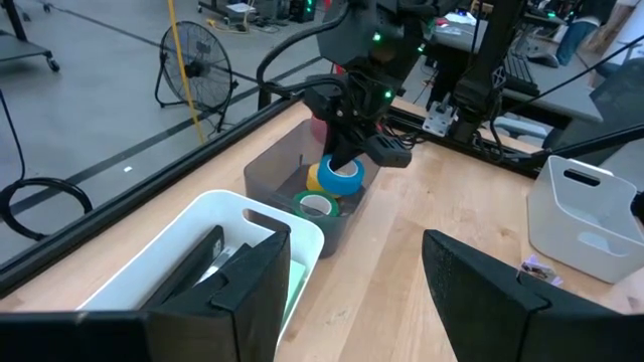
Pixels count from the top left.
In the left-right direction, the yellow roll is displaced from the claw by 0.026 m to the left.
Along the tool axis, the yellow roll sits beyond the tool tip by 0.349 m.
